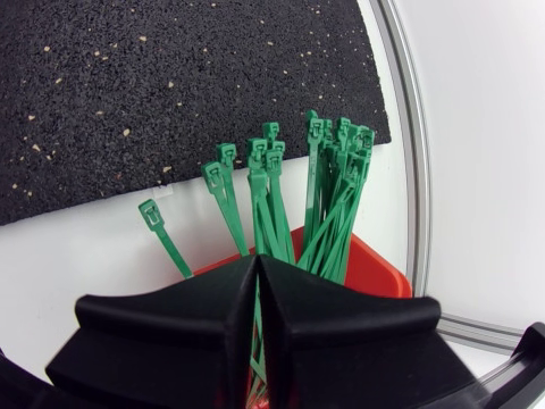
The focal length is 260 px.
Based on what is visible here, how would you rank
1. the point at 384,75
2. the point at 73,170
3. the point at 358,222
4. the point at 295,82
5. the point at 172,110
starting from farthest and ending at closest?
the point at 384,75
the point at 358,222
the point at 295,82
the point at 172,110
the point at 73,170

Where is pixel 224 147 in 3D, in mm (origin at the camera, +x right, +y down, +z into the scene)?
(-22, -26, 113)

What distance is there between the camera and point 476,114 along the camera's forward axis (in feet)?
1.030

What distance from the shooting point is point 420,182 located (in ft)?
1.304

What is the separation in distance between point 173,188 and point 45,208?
3.74 inches

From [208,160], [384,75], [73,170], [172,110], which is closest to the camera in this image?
[73,170]

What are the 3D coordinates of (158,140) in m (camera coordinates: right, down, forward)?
(-0.077, -0.043, 0.158)

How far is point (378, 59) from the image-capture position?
1.130 feet

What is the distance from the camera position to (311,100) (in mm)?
239

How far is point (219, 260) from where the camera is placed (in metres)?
0.207

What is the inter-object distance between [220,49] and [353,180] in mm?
145

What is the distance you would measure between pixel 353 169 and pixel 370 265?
3.15 inches

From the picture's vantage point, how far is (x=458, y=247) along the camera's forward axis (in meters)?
0.395

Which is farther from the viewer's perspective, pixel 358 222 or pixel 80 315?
pixel 358 222

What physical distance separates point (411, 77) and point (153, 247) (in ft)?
1.453

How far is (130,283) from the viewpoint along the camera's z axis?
0.163 metres

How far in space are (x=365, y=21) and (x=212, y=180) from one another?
1.305 feet

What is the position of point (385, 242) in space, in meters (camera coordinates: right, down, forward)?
(0.178, 0.061, 0.377)

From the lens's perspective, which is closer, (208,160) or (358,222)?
(208,160)

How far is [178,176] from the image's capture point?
0.169 metres

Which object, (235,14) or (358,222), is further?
(358,222)

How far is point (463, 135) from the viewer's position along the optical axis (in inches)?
13.57

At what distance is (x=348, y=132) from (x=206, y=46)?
0.416ft
